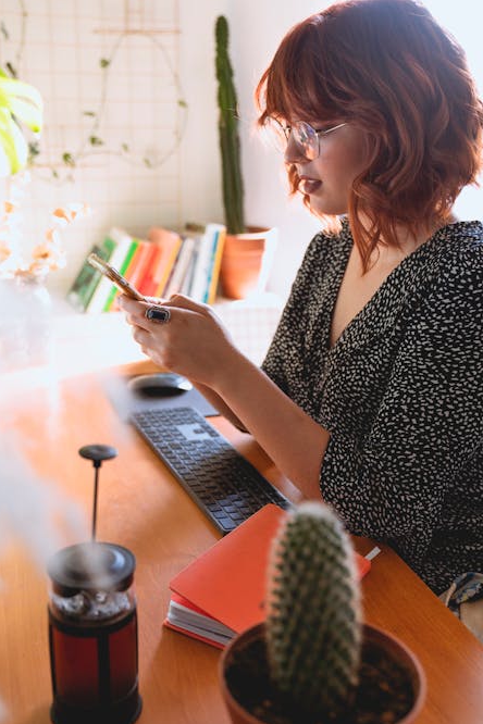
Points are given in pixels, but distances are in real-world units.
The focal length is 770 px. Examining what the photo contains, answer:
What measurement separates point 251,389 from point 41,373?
23.6 inches

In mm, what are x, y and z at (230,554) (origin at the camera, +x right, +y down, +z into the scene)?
(-14, 230, 915)

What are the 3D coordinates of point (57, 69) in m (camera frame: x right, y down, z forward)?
(-0.64, -1.01, 2.66)

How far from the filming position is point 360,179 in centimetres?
122

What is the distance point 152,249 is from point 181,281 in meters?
0.15

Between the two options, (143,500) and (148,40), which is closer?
(143,500)

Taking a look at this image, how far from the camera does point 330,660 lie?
1.56 feet

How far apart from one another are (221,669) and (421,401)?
617 millimetres

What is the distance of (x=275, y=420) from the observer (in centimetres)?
116

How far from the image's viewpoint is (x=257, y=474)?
1231mm

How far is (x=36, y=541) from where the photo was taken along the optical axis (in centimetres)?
60

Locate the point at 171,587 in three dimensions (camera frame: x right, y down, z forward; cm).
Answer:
(-8, 25, 85)

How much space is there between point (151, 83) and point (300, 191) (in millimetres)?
1533

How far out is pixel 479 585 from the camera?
1107 millimetres

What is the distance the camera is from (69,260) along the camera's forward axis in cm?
285

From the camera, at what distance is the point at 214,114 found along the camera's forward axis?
2896 mm

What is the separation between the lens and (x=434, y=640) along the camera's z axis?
2.75ft

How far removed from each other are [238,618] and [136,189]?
90.3 inches

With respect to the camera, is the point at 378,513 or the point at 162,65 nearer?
the point at 378,513

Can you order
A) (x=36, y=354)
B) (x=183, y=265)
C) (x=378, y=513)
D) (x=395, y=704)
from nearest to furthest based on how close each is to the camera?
(x=395, y=704), (x=378, y=513), (x=36, y=354), (x=183, y=265)

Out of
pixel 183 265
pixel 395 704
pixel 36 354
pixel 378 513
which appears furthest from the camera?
pixel 183 265

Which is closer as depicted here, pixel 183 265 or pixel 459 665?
pixel 459 665

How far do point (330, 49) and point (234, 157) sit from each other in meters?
1.61
